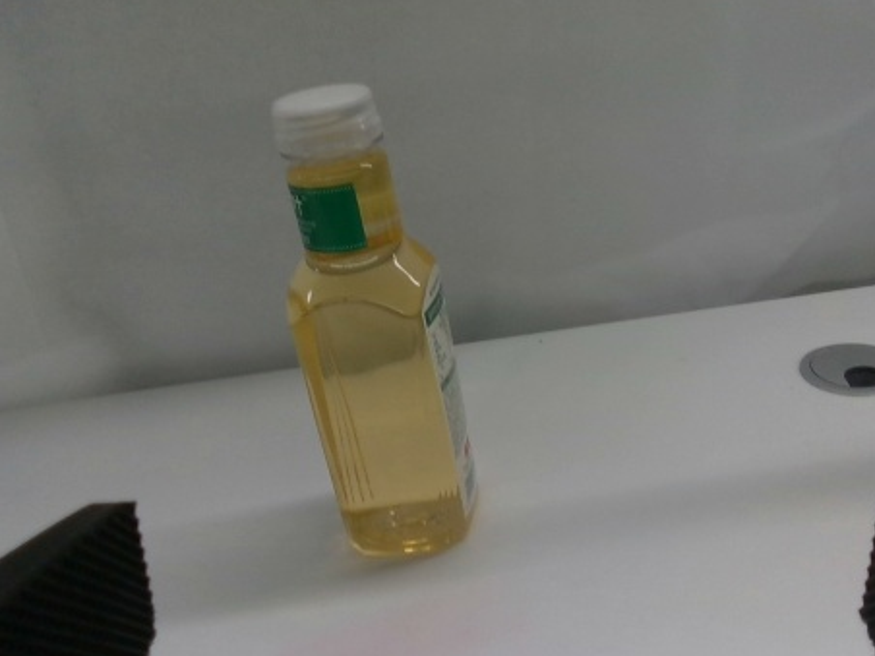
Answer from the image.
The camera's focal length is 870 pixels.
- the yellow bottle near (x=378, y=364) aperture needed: 6 cm
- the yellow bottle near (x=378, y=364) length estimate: 21 cm
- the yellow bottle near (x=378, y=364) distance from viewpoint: 34 cm
